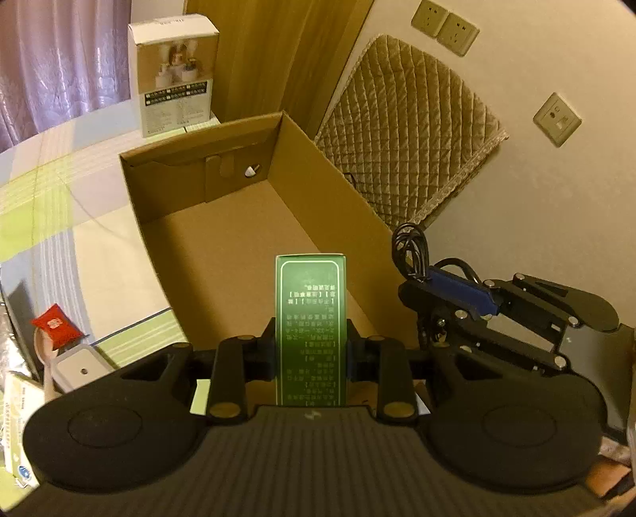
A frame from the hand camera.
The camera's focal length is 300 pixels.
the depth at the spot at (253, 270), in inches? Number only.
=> 14.6
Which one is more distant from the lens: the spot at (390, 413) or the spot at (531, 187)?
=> spot at (531, 187)
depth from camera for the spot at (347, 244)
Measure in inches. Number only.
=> 14.0
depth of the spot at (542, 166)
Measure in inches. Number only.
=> 18.4
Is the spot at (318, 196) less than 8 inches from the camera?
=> No.
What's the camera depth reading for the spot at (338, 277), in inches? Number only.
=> 5.7
